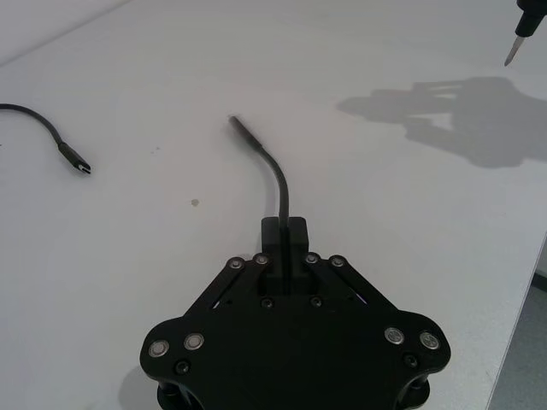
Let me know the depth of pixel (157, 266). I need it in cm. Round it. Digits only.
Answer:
19
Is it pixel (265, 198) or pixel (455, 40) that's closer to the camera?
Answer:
pixel (265, 198)
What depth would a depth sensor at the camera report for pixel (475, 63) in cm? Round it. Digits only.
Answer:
28
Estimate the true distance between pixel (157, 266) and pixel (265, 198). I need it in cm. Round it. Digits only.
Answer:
7
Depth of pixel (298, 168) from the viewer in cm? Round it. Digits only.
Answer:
22
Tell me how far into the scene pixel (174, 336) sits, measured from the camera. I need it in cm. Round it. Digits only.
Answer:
10
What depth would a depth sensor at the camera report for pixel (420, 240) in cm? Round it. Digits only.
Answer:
18
